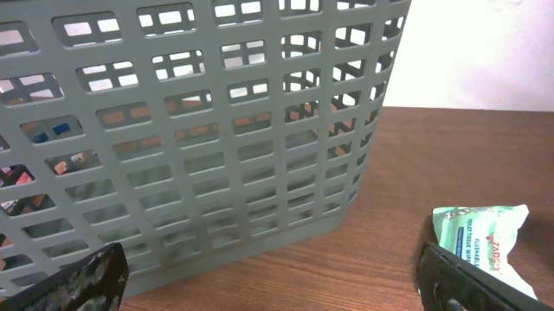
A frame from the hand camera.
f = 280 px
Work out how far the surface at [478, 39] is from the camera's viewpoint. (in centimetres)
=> 48.4
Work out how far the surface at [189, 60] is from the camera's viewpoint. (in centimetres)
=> 40.0
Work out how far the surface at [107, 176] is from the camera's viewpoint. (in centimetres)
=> 17.6
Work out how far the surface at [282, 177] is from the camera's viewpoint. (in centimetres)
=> 23.0
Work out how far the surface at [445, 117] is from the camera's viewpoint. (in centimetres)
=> 52.9
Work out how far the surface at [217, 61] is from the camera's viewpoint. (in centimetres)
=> 15.6
